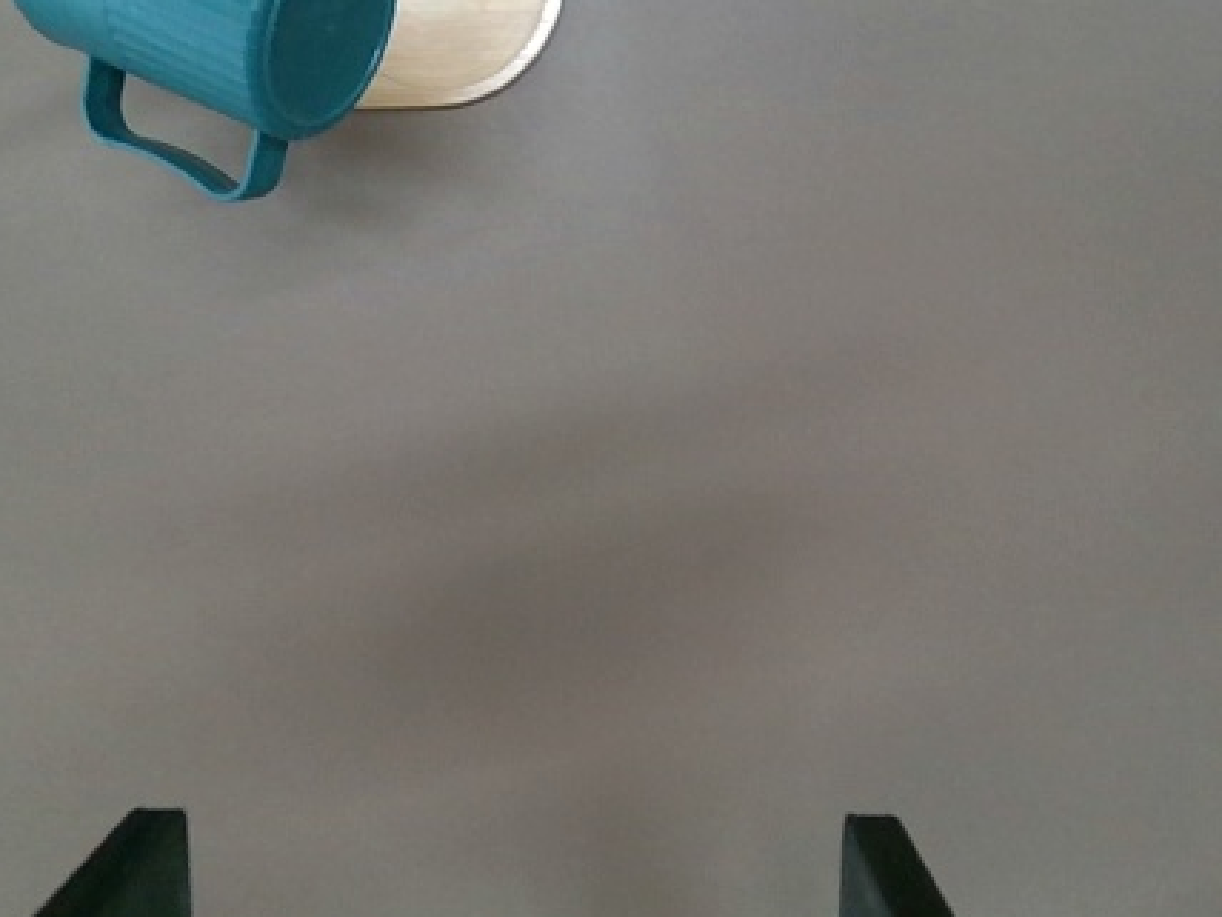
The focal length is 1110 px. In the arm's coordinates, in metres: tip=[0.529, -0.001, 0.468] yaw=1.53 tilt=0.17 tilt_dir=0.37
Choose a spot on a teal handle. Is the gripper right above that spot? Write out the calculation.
Teal handle: pixel (104, 89)
Where the gripper would land: (514, 328)
Gap right in the image ≈ -0.139 m
Gap up in the image ≈ 0.122 m
Image right, in the arm's axes = (cos(yaw), sin(yaw)) = (cos(1.53), sin(1.53)) = (0.041, 0.999)
Image up, in the arm's axes = (-sin(yaw), cos(yaw)) = (-0.999, 0.041)
Move = gap right * image right + gap up * image up = -0.139 * (0.041, 0.999) + 0.122 * (-0.999, 0.041) = (-0.128, -0.134) m
Target = tip + move = (0.529, -0.001) + (-0.128, -0.134) = (0.401, -0.135) m
Distance to move = sqrt((-0.128)^2 + (-0.134)^2) = 0.185 m
Lined up (within 0.02 m)? 0.185 >= 0.02, so no
